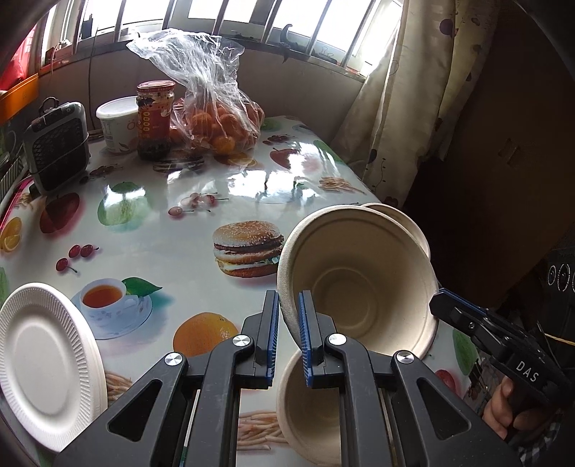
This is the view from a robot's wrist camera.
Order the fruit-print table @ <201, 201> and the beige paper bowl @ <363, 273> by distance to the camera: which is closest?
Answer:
The beige paper bowl
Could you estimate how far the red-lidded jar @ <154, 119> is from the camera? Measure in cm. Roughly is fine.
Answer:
26 centimeters
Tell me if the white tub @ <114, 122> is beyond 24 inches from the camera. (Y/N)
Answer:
N
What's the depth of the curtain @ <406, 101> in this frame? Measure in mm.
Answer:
423 millimeters
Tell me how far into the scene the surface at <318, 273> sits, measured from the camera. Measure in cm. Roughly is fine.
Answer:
17 centimeters
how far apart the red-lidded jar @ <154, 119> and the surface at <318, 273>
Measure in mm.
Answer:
332 millimeters
